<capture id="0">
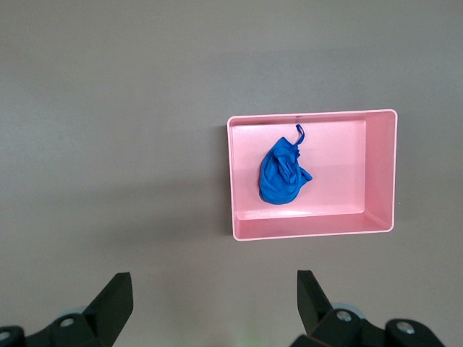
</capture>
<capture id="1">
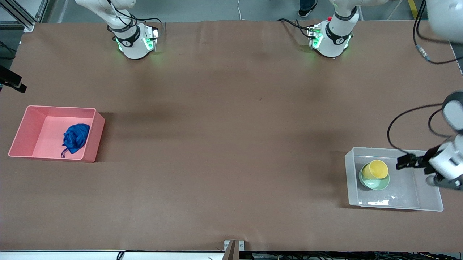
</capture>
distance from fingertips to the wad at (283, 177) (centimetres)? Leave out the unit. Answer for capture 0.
43.9

